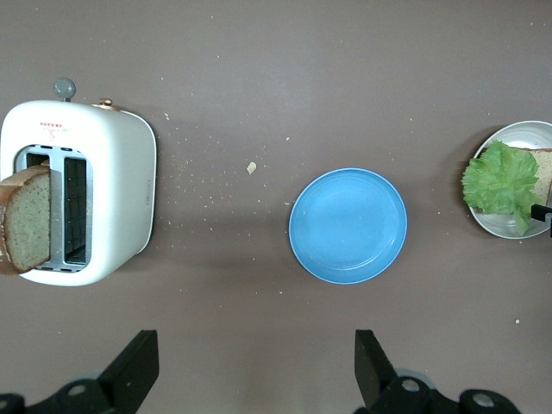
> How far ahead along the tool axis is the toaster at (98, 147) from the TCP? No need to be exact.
226 millimetres
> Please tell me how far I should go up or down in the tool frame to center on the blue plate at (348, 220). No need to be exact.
10 millimetres up
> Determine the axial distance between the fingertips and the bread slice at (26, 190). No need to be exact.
186 millimetres
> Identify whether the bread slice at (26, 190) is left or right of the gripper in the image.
left
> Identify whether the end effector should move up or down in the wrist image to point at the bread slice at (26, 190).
up
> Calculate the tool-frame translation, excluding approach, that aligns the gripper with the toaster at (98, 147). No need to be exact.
196 millimetres left, then 116 millimetres up
